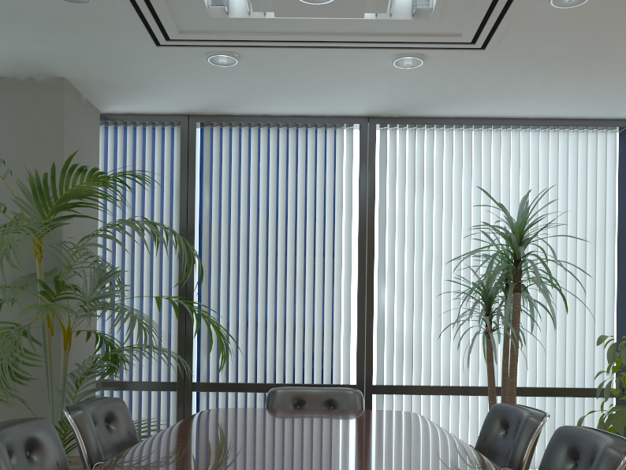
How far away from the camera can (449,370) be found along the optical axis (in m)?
5.82

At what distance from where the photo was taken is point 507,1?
3.94 m

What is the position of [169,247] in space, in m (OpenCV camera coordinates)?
(-1.24, 0.11, 6.06)

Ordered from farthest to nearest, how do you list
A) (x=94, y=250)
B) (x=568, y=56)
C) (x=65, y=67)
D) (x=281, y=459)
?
(x=94, y=250), (x=65, y=67), (x=568, y=56), (x=281, y=459)

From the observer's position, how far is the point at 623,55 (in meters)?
4.66

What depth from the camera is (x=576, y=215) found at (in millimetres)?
5981

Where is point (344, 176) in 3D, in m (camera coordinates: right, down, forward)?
(0.28, -0.50, 6.12)

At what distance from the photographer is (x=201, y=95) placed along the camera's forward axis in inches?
220

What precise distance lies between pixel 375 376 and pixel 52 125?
10.6 ft

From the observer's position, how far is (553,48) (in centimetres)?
457

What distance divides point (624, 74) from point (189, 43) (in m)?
2.96

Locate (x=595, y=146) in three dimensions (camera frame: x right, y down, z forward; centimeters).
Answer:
(241, -75, 606)

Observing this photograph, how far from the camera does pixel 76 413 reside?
128 inches

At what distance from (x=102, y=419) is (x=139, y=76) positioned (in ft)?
8.69

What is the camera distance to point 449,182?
6.05 metres

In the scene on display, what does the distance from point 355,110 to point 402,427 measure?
312 cm

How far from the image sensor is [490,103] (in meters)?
5.65

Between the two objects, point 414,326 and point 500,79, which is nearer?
point 500,79

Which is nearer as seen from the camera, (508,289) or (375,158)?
(508,289)

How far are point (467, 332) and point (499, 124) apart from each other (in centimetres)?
176

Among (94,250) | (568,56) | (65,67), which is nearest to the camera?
(568,56)

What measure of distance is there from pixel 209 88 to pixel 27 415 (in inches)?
108

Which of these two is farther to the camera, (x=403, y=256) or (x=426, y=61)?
(x=403, y=256)
